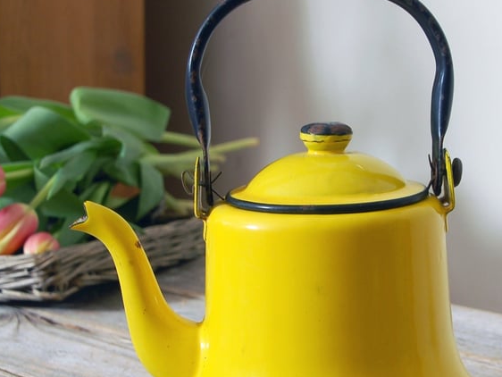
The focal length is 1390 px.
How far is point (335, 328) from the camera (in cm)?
68.9
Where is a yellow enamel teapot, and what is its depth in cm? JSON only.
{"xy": [310, 297], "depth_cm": 68.9}
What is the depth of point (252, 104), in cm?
142.7
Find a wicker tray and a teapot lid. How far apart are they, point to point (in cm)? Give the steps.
Wicker tray: at (3, 270), depth: about 102.9 cm
Teapot lid: at (328, 180), depth: about 69.9 cm
Offset across the image: about 23.6 cm
Depth offset = 102.9 - 69.9 = 33.0 cm
Distance = sqrt(offset across the image^2 + depth offset^2) = sqrt(23.6^2 + 33.0^2) = 40.6 cm
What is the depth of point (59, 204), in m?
1.076
